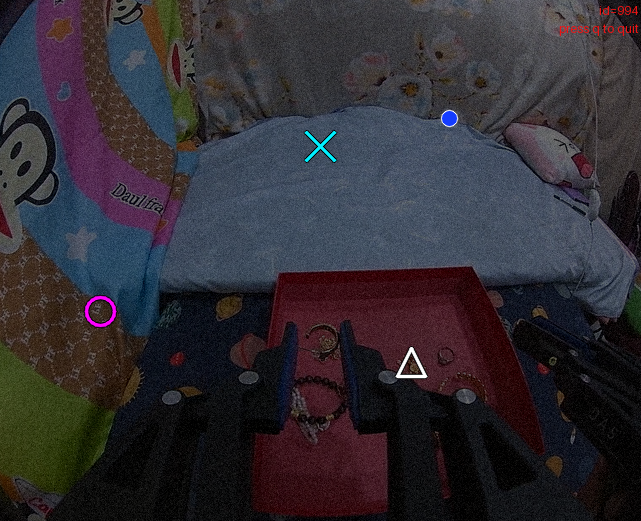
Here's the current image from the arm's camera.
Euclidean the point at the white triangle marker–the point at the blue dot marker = 40.2 inches
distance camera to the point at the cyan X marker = 26.7 inches
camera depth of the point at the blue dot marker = 33.4 inches
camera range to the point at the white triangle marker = 9.7 inches
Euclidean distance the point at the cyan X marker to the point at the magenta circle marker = 25.7 inches
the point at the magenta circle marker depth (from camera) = 9.4 inches
